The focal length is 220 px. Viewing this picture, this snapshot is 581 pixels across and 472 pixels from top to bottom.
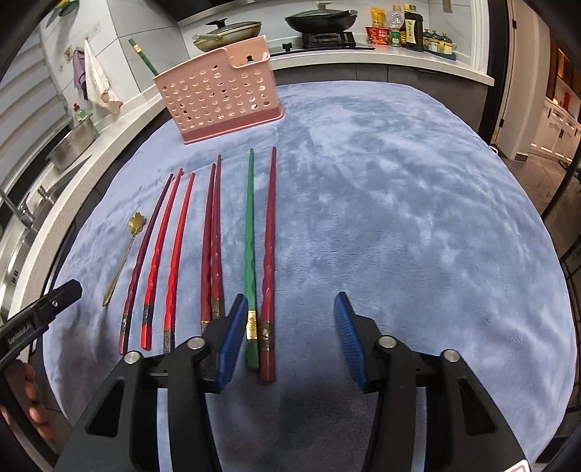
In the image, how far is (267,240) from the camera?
0.175 meters

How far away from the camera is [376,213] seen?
17.3 cm

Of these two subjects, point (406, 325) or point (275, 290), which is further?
point (275, 290)

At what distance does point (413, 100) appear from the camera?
11.93 inches

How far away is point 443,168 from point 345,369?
0.692 ft

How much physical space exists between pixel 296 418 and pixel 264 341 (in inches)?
2.14

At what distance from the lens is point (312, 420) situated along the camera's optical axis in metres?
0.100

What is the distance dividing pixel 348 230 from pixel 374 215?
0.027 metres

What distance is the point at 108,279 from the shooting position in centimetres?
19.0

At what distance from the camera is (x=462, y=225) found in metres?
0.148

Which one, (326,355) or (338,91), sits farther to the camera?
(338,91)

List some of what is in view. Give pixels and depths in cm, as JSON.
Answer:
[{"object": "dark red chopstick", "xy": [269, 232], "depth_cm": 17.9}, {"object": "green chopstick", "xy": [250, 236], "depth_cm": 18.1}]

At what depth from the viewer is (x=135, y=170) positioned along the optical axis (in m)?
0.341

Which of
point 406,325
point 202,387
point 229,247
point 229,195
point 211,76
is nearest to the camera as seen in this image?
point 202,387

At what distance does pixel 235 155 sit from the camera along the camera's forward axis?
0.882 feet

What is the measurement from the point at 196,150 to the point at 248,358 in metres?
0.314

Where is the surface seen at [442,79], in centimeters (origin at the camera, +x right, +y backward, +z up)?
(58.3, -54.0, 63.5)

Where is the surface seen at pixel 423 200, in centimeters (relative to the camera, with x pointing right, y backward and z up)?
(11.6, -17.1, 3.8)
